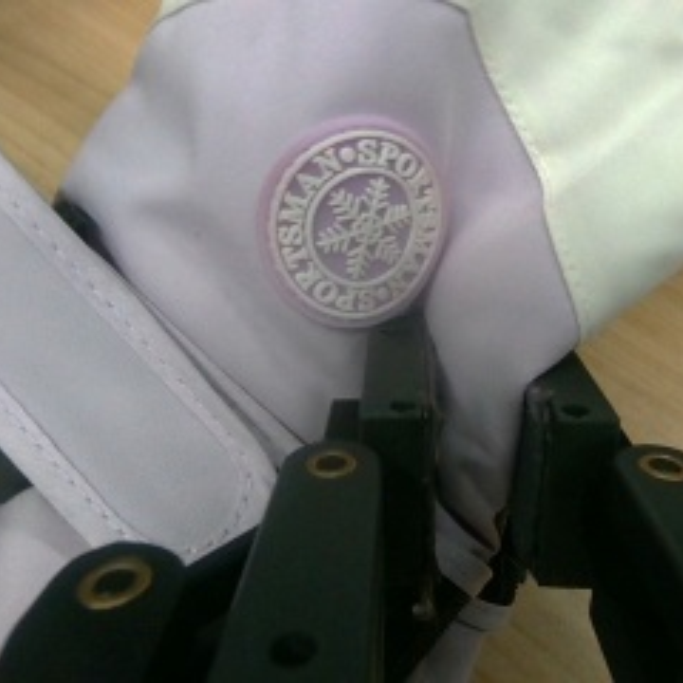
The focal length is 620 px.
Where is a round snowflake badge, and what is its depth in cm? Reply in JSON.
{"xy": [354, 214], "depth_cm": 8.3}
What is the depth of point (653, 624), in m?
0.06
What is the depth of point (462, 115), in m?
0.08
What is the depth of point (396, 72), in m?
0.08
